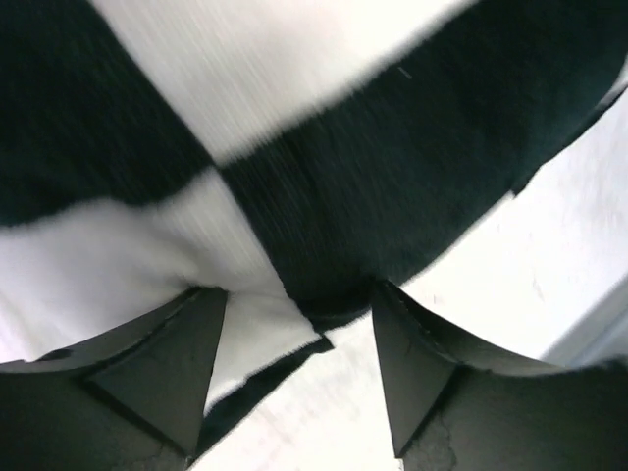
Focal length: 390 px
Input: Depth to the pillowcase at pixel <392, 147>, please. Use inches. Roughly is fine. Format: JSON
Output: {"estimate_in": 7}
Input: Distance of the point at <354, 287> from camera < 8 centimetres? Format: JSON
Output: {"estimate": false}
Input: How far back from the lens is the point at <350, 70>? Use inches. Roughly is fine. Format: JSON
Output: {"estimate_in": 7}
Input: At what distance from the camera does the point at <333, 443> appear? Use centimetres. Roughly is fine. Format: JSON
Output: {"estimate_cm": 29}
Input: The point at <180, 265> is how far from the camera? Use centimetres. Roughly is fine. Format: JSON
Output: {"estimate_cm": 15}
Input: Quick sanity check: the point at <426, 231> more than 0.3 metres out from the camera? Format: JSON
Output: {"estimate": false}
